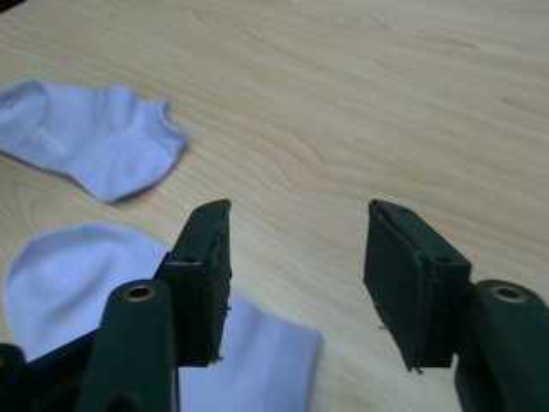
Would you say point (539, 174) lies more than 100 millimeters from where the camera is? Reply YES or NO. YES
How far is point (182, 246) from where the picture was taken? about 78 millimeters
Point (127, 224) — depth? about 217 millimeters
